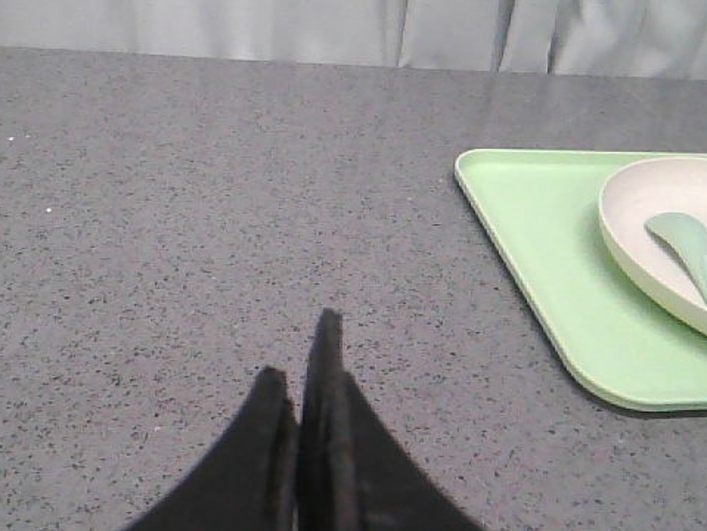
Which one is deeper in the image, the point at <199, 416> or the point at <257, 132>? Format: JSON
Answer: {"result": "point at <257, 132>"}
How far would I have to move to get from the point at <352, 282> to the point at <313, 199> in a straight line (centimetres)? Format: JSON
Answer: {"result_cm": 9.4}
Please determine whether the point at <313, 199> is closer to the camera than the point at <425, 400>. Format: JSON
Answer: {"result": false}
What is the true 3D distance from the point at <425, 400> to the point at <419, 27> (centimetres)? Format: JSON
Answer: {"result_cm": 46.3}
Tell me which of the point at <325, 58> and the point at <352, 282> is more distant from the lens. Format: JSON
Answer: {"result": "point at <325, 58>"}
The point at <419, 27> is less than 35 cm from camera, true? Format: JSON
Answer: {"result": false}
